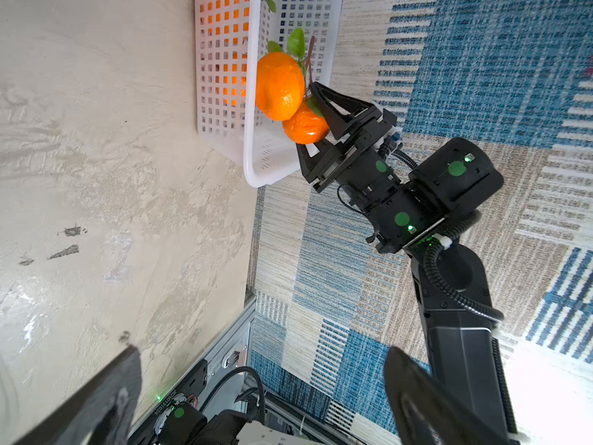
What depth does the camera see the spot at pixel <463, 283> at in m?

0.297 m

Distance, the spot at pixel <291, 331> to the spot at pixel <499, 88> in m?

0.605 m

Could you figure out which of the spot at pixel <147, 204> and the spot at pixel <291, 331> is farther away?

The spot at pixel <291, 331>

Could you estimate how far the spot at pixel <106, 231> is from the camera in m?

0.233 m

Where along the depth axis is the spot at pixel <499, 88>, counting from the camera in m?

0.399 m

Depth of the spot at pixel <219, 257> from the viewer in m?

0.447 m

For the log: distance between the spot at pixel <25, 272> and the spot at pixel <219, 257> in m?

0.283 m

